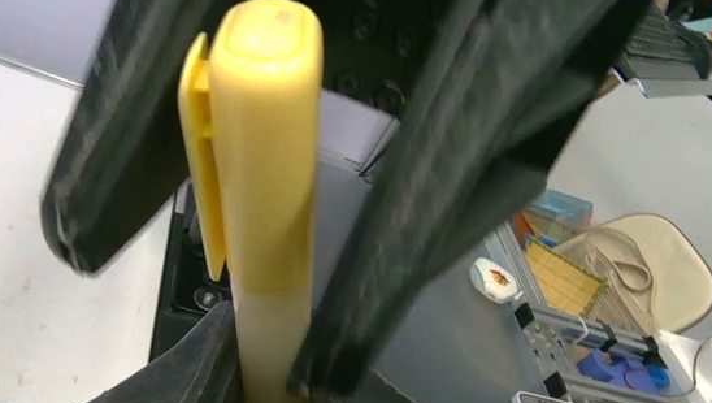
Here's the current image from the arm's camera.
The surface at (291, 14) has a depth from the camera of 7.0 cm.
In this image, the depth of the surface at (598, 367) is roughly 82.0 cm.
From the lens, the surface at (112, 290) is about 51.4 cm away.
The distance from the camera to the surface at (29, 365) is 41.8 cm.
The direct distance between the surface at (118, 118) and the surface at (274, 133) works out to 2.3 cm.
The estimated depth of the surface at (118, 118) from the camera is 7.4 cm.
The surface at (659, 43) is farther from the camera than the surface at (274, 133) by 64.3 cm.
